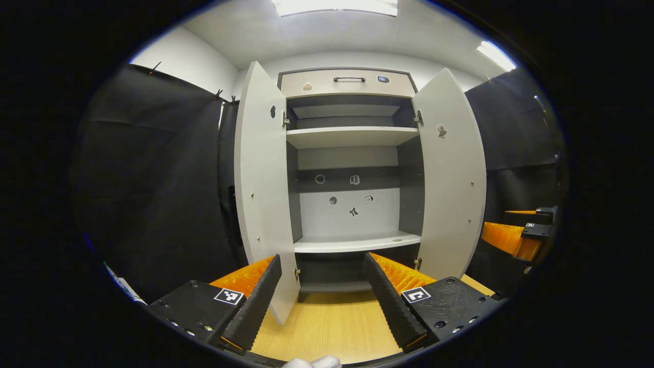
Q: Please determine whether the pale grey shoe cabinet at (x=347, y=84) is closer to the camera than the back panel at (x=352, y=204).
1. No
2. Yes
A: 2
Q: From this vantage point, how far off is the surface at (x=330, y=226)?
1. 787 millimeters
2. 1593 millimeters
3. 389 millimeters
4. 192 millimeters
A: 1
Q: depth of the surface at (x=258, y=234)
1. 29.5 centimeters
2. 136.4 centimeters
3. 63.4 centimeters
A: 1
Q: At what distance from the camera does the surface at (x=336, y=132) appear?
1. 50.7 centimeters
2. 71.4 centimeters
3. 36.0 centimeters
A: 1
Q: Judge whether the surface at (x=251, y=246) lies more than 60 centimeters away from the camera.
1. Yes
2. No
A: 2
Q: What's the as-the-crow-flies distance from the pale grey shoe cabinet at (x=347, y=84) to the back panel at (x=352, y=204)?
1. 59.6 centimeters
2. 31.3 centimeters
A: 1
